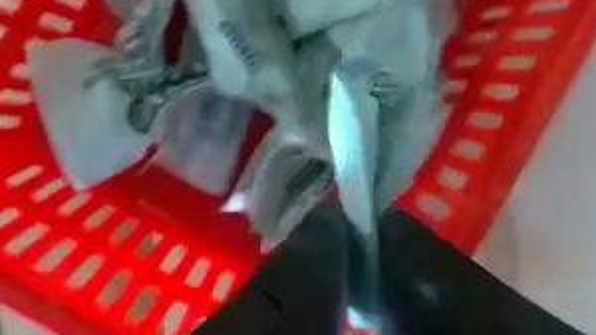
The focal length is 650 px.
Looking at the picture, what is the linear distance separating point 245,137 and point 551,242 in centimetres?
9.1

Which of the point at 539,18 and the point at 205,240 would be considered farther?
the point at 205,240

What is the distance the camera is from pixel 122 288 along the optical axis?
0.454 feet

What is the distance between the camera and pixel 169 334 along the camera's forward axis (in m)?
0.134

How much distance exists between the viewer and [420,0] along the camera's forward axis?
0.473 feet

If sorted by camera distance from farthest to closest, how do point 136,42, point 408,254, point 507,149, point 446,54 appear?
1. point 446,54
2. point 136,42
3. point 507,149
4. point 408,254

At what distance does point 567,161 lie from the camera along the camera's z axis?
0.179m

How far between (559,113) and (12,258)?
142 millimetres

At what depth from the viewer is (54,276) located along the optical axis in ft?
0.428

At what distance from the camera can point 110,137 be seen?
0.454 feet

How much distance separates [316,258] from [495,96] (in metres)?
0.073

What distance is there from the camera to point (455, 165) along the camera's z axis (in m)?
0.139

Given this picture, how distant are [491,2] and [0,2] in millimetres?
116

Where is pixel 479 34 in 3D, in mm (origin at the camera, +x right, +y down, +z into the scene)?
(46, -34, 160)

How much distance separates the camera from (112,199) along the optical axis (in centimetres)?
16.6

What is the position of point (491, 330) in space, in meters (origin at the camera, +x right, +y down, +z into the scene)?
(0.020, 0.017, 0.067)

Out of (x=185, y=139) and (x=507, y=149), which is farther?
(x=185, y=139)
